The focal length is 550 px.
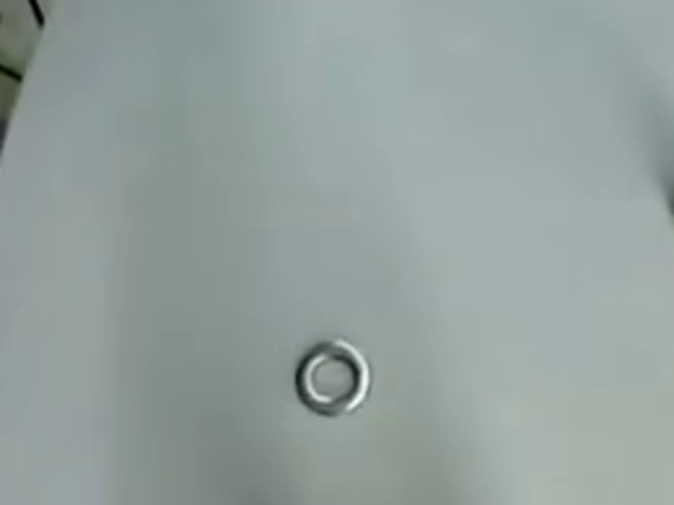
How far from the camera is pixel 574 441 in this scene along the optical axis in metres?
0.122

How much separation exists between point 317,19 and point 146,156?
86mm

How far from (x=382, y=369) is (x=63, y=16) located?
23.3 cm

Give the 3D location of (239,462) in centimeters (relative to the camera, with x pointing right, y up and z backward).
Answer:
(-2.5, -5.1, -12.7)

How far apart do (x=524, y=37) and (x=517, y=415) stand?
0.147m

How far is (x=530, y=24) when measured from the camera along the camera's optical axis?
200mm

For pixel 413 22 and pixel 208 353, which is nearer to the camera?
pixel 208 353

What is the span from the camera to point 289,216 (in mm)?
160

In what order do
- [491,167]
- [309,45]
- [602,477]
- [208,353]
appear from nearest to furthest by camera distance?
[602,477], [208,353], [491,167], [309,45]

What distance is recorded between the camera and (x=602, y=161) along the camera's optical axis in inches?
6.48

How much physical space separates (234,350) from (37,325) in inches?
2.62

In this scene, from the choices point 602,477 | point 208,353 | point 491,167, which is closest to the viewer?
point 602,477

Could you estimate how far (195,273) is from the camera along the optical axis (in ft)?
0.504

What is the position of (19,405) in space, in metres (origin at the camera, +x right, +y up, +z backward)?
(-0.095, -0.040, -0.139)

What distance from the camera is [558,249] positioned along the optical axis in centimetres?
14.9

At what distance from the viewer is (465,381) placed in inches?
5.22

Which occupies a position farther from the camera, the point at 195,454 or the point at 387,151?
the point at 387,151

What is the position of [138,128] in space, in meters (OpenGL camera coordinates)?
(-0.070, 0.046, -0.185)

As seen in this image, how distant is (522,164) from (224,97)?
103mm

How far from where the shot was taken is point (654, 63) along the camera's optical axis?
0.190 meters

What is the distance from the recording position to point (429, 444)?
126 millimetres

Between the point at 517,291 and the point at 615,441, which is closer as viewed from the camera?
the point at 615,441

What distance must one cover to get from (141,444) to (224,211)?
71 mm
